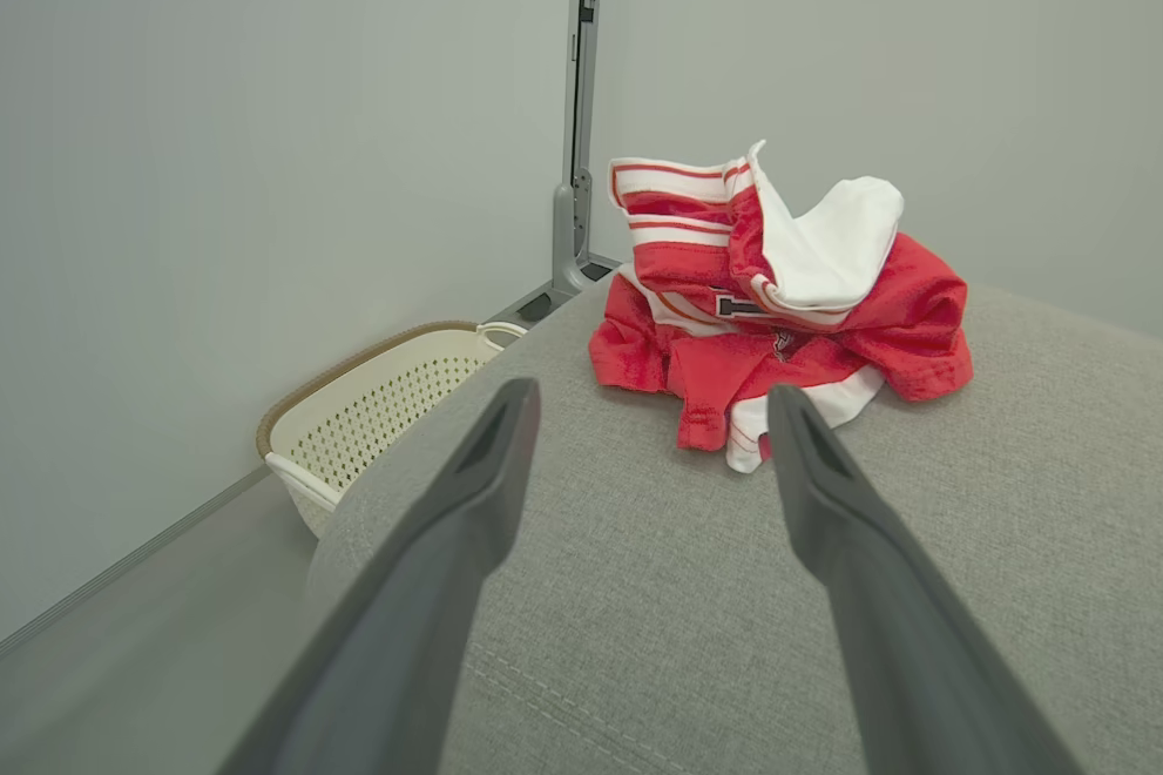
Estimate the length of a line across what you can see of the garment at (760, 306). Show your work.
Real size ≈ 20.8 cm
Edges: (602, 325), (963, 283)
Size in the image = √((963 - 602)² + (325 - 283)²) = 363 px
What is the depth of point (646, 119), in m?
0.952
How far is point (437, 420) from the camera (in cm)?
33.0
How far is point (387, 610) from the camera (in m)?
0.062
